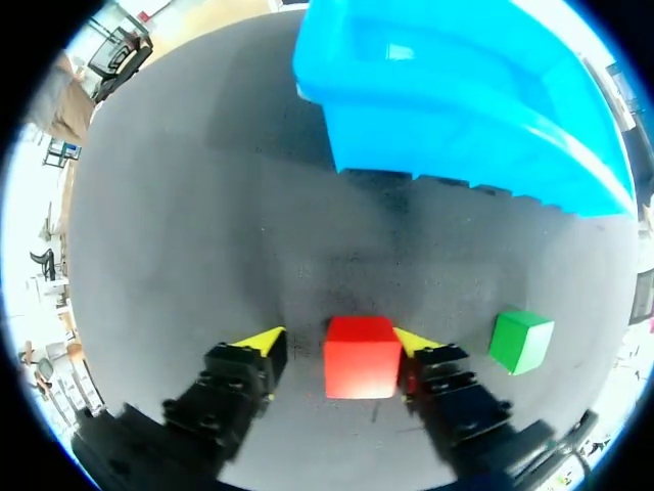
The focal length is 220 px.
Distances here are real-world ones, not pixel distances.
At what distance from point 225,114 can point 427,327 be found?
0.567ft

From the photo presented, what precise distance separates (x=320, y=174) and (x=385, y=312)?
0.244ft

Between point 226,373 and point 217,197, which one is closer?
point 226,373

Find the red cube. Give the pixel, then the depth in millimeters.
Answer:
[360, 354], 72 millimeters

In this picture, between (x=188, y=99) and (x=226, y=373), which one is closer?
(x=226, y=373)

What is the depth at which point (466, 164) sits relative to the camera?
7.1cm

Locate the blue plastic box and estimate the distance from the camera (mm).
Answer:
[460, 134], 48 mm

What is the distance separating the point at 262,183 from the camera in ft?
0.334

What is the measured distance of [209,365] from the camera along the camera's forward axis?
0.215 feet

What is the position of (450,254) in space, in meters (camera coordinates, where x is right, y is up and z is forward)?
(0.057, -0.002, 0.098)

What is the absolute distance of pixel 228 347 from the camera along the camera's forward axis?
76 millimetres

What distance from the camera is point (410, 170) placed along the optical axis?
0.090 metres

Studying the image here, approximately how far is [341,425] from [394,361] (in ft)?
0.254

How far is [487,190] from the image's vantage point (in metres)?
0.096

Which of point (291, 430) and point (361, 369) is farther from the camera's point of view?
point (291, 430)

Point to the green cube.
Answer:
(521, 341)

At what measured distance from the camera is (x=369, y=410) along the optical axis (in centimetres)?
10.2

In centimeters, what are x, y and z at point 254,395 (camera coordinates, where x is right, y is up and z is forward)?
(-3.2, -5.6, 6.5)

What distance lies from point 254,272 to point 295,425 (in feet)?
0.338

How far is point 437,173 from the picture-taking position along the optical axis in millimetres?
89
